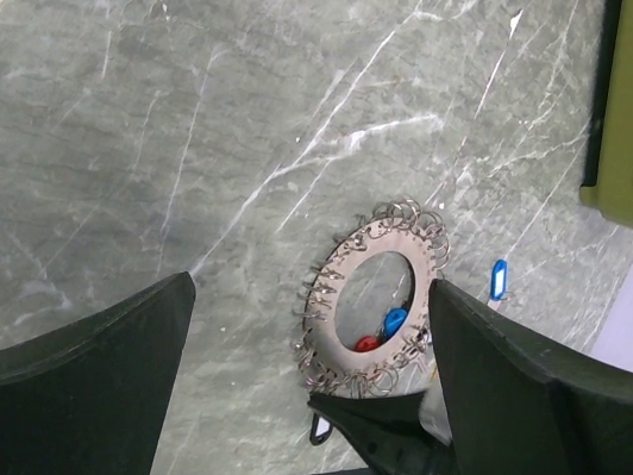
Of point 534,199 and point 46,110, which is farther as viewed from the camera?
point 534,199

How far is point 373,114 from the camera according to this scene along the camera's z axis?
0.312 metres

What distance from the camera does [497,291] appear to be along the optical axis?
495 mm

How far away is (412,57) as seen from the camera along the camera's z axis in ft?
1.042

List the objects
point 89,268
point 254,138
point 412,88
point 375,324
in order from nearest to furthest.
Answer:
1. point 89,268
2. point 254,138
3. point 412,88
4. point 375,324

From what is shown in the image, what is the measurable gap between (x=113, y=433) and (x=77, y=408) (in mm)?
18

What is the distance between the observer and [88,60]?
0.202 metres

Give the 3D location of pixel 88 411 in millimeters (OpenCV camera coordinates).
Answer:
(-43, 33, 88)

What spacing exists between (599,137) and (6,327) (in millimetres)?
603

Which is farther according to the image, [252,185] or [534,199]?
[534,199]

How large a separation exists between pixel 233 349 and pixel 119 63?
0.596ft

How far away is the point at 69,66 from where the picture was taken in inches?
7.80

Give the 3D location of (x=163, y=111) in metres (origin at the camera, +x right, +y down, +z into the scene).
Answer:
(-0.075, -0.062, 0.228)

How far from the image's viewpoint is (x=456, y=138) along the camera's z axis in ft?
1.231

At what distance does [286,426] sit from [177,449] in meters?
0.088

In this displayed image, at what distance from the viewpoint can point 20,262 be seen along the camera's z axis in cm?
21.2

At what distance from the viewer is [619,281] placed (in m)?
0.771

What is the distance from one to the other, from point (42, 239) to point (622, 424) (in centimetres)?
22.9

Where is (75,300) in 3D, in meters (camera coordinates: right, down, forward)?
(-0.119, 0.031, 0.232)

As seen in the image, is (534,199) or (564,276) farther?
(564,276)

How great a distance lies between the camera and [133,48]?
0.692 feet

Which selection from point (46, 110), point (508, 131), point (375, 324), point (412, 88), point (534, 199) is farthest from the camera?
point (534, 199)

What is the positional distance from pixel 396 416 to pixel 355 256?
4.62 inches
